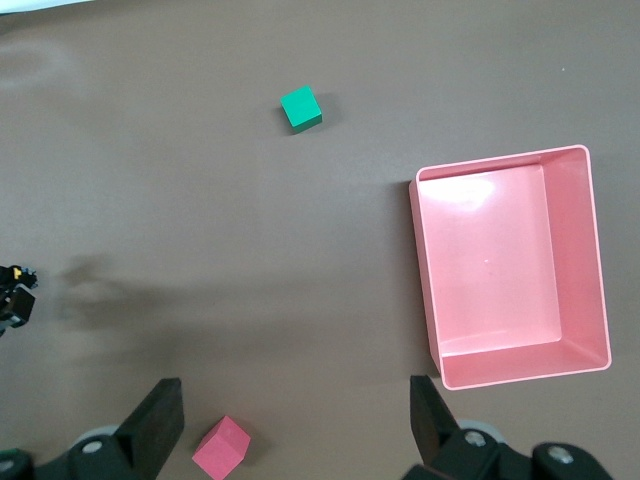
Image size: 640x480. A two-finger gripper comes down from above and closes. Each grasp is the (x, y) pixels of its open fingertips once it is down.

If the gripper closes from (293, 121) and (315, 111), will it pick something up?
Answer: No

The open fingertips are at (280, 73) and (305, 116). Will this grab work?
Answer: No

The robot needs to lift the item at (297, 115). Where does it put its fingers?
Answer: [[282, 120], [321, 102]]

